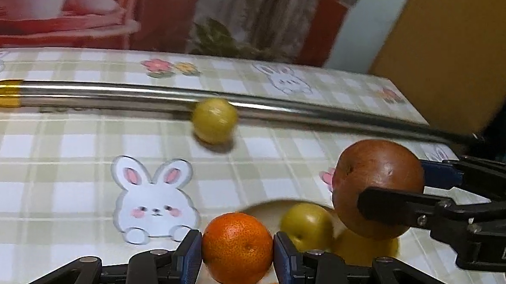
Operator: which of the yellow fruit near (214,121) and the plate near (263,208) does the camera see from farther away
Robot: The yellow fruit
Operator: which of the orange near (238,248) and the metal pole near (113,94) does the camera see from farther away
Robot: The metal pole
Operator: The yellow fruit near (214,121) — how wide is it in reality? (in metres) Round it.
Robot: Approx. 0.05 metres
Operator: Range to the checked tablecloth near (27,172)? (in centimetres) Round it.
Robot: Approx. 25 centimetres
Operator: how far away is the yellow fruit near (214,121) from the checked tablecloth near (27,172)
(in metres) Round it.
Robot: Approx. 0.19 metres
